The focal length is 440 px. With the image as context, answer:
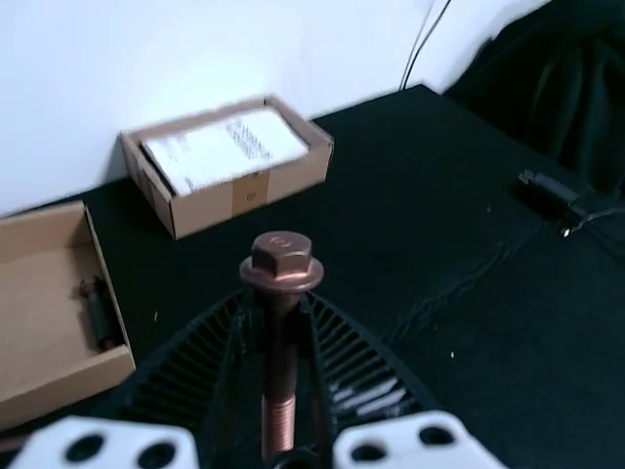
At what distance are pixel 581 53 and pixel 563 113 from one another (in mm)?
79

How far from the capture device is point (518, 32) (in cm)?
67.1

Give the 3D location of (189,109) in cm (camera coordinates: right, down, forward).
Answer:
(-12.9, -13.0, 46.8)

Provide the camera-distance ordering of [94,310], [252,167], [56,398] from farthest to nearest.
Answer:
[252,167] → [94,310] → [56,398]

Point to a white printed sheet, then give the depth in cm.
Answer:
(223, 148), 46.1 cm

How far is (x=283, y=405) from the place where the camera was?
14.3 cm

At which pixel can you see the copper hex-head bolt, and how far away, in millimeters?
(281,266), 117 millimeters

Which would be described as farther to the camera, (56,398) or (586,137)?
(586,137)

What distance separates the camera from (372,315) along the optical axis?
0.374 meters

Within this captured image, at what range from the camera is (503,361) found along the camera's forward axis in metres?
0.359

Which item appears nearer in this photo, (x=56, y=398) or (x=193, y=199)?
(x=56, y=398)

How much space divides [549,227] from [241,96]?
0.367 m

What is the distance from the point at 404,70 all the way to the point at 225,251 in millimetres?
410

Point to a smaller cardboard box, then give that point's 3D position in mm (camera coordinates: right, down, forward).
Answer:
(243, 191), at (-66, -40, 422)

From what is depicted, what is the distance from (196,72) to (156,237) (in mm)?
173

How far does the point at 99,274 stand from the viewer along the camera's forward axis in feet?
1.214

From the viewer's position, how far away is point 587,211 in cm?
50.1

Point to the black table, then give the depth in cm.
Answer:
[438,195], 49.4 cm

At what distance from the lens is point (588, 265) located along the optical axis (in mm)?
446

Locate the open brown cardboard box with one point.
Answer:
(44, 282)

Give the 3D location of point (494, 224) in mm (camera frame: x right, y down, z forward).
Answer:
(195, -10, 473)

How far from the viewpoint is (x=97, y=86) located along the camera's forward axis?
15.52 inches
